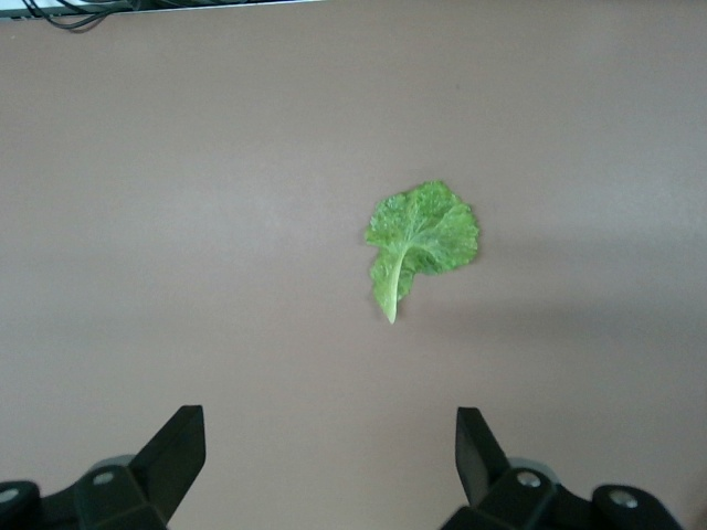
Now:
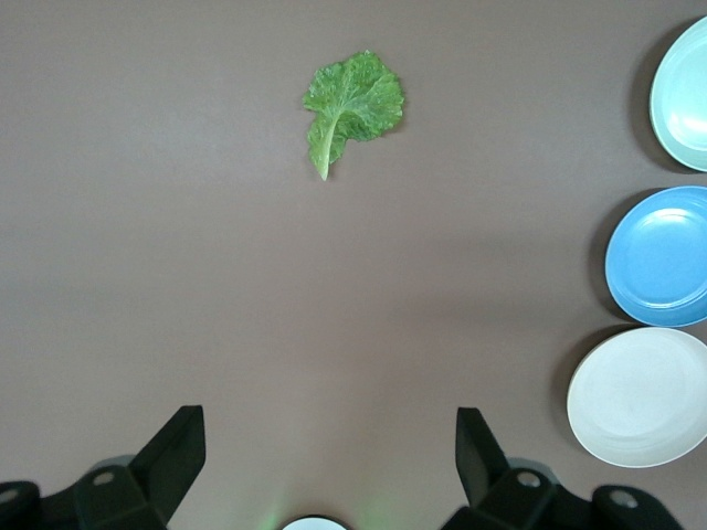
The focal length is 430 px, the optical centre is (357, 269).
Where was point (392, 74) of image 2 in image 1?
[464, 205]
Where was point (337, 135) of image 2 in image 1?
[404, 270]
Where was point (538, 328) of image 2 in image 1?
[658, 485]
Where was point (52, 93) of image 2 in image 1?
[105, 238]
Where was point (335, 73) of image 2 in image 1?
[399, 204]
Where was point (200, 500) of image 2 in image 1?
out of view
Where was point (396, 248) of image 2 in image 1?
[476, 392]
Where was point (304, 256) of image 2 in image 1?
[370, 402]
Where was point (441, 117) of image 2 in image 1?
[521, 245]
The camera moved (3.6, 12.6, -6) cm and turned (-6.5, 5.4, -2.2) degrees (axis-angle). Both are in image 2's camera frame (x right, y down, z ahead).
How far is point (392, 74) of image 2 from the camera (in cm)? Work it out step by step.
In image 1: (464, 205)
Lens distortion: small
With the camera's turn undone = (464, 205) rotated by (6.5, -5.4, 2.2) degrees = (427, 159)
Parallax in y = 159 − 74 = 85 px
Pixels from centre = 159 − 269 = -110 px
Depth = (focal length × move down − pixels from centre × move ahead) / parallax = (430 × 12.6 − (-110) × (-6)) / 85 = (5418 − 660) / 85 = 4758 / 85 = 56.0 cm
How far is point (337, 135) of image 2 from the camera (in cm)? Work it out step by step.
In image 1: (404, 270)
Lens distortion: small
With the camera's turn undone = (404, 270) rotated by (6.5, -5.4, 2.2) degrees = (364, 222)
Parallax in y = 222 − 135 = 87 px
Pixels from centre = 222 − 269 = -47 px
Depth = (focal length × move down − pixels from centre × move ahead) / parallax = (430 × 12.6 − (-47) × (-6)) / 87 = (5418 − 282) / 87 = 5136 / 87 = 59.0 cm
